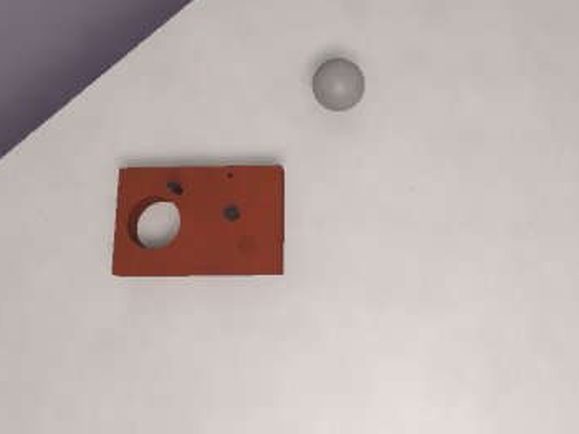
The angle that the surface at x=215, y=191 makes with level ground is 0 degrees.
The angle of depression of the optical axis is 79 degrees.
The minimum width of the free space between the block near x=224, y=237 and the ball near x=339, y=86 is 8 centimeters.
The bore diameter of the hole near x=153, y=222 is 5 centimeters.
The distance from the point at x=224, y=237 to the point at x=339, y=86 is 19 centimeters.
